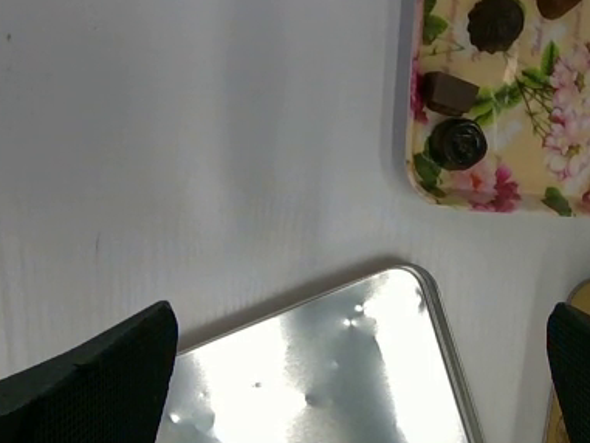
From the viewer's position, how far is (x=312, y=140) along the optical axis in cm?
30.2

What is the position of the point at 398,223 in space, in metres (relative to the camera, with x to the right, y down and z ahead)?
(0.055, 0.001, 0.316)

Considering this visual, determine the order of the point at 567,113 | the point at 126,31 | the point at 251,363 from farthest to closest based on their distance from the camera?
the point at 567,113 > the point at 251,363 > the point at 126,31

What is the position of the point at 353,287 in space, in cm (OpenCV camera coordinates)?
(3.1, 3.4, 31.2)

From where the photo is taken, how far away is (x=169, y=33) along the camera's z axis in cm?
28.4

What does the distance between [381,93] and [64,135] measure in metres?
0.148

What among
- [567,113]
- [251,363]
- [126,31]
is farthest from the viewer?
[567,113]

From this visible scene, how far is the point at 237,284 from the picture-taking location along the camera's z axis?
0.302 m

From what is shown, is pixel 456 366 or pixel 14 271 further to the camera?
pixel 456 366

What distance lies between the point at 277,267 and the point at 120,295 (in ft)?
0.243

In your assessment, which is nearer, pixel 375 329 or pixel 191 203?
pixel 191 203

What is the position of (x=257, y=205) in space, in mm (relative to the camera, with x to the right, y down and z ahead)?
(-17, -8, 300)

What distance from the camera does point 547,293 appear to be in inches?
13.36

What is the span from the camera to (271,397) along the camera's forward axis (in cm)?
31.0

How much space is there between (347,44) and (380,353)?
16.0cm

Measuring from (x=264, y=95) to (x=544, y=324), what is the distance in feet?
0.675

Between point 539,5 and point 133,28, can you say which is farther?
point 539,5

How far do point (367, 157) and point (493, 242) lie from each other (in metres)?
0.087

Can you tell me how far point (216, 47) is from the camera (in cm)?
28.8

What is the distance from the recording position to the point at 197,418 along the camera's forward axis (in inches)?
11.94

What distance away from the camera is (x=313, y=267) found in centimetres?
30.9

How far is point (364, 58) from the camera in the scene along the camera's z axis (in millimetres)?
303

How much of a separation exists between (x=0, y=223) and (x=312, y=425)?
0.574 feet
